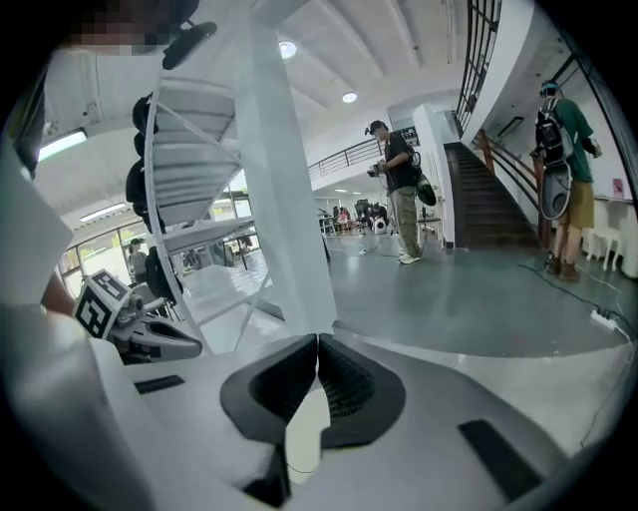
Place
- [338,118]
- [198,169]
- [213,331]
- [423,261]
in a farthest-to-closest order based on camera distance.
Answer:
[338,118]
[423,261]
[213,331]
[198,169]

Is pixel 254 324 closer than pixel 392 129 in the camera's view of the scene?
Yes

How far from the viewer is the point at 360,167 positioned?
5262 millimetres

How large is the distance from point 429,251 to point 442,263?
51.0 cm

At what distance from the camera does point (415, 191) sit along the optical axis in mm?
1462

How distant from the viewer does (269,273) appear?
0.766 meters

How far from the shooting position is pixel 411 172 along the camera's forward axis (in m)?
1.397

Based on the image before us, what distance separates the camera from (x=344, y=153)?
5.316m

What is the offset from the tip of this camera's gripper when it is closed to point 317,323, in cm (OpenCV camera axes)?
(-1.0, 30.4, 66.0)

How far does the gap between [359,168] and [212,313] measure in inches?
249.27

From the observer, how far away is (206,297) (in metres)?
0.836

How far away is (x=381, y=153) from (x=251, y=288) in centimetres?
610.9

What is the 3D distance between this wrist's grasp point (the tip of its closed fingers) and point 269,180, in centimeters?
60.5

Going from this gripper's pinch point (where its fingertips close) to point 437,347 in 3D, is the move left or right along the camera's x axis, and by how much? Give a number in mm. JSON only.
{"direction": "right", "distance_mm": 541}

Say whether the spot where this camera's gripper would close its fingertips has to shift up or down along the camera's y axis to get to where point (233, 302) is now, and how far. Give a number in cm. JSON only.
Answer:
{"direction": "down", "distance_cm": 18.9}

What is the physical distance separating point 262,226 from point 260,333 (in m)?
0.861

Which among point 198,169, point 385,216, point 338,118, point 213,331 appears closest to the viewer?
point 198,169

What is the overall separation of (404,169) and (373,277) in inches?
49.13

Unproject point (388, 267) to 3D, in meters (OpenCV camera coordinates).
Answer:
(0.740, 0.119, 1.567)

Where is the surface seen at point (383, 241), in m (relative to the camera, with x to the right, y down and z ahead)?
(1.280, -0.328, 2.940)

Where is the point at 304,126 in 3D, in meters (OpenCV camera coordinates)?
(-0.729, -5.939, 5.561)

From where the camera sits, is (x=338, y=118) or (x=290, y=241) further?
(x=338, y=118)

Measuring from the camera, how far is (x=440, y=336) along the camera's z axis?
1.892 ft

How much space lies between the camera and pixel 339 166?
18.644 ft

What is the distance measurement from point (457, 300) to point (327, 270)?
0.886 m

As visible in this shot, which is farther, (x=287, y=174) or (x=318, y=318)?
(x=318, y=318)

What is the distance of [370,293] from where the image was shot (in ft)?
3.758
